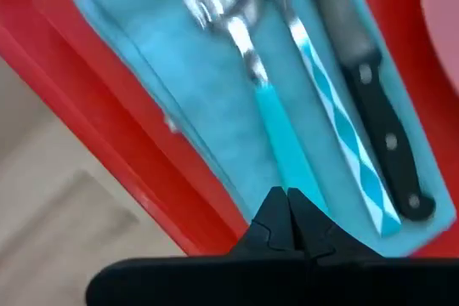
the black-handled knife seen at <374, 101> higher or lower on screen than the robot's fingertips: Higher.
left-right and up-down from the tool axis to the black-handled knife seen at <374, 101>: Right: 5 centimetres, then up: 3 centimetres.
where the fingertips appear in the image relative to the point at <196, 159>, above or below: Below.
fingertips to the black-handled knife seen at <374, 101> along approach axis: 6 centimetres.
